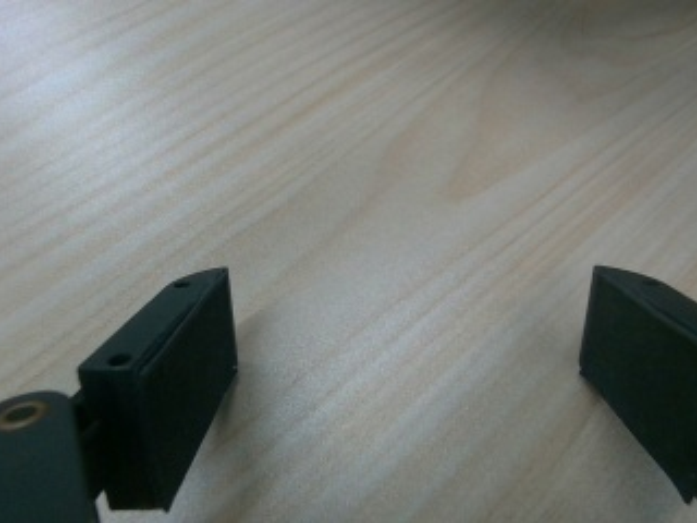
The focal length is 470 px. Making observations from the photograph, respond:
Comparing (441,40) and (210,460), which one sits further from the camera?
(441,40)

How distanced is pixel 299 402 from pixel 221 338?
2.8 cm

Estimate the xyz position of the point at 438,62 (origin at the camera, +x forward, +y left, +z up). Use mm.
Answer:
(159, -31, 68)

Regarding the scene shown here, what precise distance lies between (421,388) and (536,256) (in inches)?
1.87

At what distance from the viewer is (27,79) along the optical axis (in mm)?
159

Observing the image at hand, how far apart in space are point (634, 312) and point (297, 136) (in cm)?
10.4

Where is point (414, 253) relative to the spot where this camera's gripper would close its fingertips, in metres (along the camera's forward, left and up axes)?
(0.010, -0.002, 0.010)

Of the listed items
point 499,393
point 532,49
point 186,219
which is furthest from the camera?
point 532,49

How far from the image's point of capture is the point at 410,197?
0.433 feet

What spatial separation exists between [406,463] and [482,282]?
4.7cm

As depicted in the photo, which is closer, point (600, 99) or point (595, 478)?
point (595, 478)

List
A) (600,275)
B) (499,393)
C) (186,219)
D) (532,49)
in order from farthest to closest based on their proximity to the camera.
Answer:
(532,49) → (186,219) → (499,393) → (600,275)

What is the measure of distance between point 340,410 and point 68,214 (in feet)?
0.301

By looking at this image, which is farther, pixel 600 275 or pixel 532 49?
pixel 532 49

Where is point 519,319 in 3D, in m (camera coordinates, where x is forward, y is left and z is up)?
(0.114, -0.042, -0.014)

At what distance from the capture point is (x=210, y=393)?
83 millimetres

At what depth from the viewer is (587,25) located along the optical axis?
16.7 cm

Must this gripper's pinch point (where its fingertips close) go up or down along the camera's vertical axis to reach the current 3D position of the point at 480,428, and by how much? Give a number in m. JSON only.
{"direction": "down", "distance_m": 0.029}

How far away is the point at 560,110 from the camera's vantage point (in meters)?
0.147

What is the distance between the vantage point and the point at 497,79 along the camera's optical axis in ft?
0.506

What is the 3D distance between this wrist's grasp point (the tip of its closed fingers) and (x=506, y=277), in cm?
2.6

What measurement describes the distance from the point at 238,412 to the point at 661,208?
12.4 cm

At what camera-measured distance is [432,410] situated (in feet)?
0.341

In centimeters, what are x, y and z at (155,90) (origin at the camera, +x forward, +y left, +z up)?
(15.5, 6.2, 5.5)

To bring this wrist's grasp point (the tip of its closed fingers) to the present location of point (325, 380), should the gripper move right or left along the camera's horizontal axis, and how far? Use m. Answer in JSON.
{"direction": "left", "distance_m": 0.021}

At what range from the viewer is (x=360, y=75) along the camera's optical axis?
15.6 centimetres

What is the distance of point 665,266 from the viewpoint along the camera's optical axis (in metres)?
0.119
